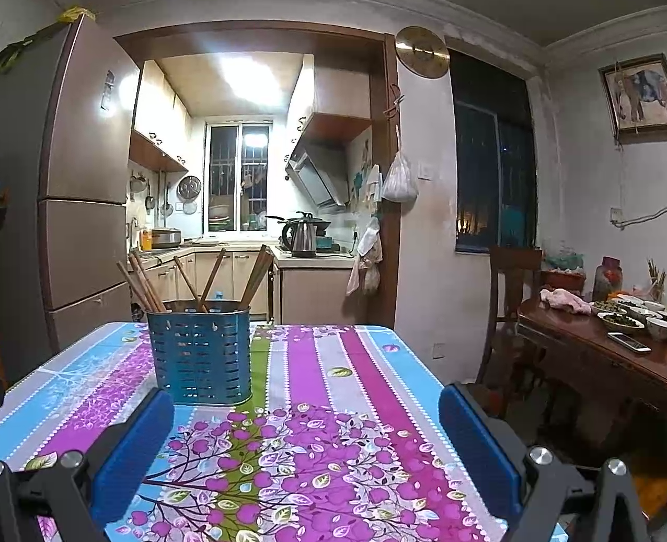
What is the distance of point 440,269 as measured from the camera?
1.71m

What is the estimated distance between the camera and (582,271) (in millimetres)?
1633

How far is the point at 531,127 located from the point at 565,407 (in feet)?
6.27

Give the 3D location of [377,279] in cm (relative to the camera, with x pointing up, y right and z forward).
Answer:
(-4.5, 23.2, 169.9)

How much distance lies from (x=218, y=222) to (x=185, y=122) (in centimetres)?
126.5

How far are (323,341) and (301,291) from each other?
45.06 inches

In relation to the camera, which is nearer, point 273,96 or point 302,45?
point 302,45

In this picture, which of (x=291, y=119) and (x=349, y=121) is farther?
(x=291, y=119)

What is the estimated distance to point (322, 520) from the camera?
22.9 centimetres

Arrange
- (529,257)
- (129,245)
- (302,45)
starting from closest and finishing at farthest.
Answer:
1. (302,45)
2. (529,257)
3. (129,245)

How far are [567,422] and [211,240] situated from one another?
356.5cm

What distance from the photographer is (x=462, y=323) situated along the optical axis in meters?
1.79

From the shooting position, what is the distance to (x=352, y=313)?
193.2 centimetres

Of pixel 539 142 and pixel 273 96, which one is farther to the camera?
pixel 273 96

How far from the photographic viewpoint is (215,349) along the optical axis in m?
0.40

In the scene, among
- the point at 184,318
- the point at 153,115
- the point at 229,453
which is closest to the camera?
the point at 229,453

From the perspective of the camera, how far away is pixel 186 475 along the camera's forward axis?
26.4cm

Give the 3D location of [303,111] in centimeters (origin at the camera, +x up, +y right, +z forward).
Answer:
(109.7, -18.1, 199.4)

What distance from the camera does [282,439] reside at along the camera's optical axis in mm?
353

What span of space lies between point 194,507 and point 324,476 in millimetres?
142

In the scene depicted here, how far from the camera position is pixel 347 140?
7.545ft

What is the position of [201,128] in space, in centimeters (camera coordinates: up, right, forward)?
(171.7, -150.8, 329.7)

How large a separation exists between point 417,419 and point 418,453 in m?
0.08
